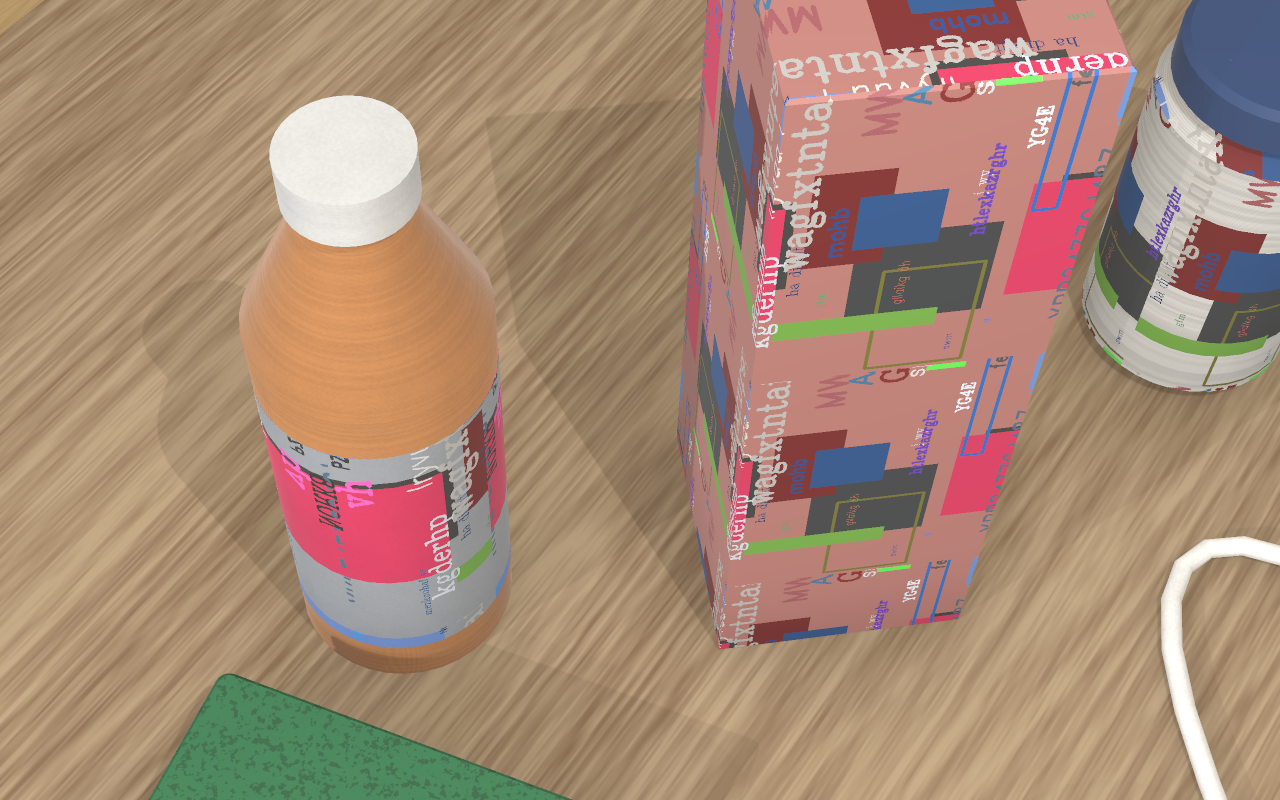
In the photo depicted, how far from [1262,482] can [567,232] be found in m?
0.223

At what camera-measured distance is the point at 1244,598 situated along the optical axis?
54.1 cm

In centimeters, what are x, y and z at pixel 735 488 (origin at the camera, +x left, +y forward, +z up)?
(-2.3, 46.6, -2.1)

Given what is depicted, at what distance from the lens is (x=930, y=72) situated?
35.9 cm

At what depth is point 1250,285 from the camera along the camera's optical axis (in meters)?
0.533

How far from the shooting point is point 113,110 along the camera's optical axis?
637 mm

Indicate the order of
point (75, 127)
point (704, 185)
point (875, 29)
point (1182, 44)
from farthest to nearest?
point (75, 127) > point (1182, 44) > point (704, 185) > point (875, 29)

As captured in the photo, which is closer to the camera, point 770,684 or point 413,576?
point 413,576

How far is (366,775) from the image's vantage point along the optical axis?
478mm

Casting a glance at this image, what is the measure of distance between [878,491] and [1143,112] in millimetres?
141

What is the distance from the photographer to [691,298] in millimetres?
504

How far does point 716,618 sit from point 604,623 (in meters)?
0.031

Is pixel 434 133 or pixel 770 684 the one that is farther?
pixel 434 133

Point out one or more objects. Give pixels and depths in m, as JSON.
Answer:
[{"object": "box", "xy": [877, 289], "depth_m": 0.404}]

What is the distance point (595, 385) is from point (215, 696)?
15.1 centimetres

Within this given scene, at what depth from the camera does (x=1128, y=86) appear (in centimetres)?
36.4

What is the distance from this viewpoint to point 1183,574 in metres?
0.539

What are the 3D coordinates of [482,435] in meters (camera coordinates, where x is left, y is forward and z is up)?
(0.037, 0.454, -0.008)
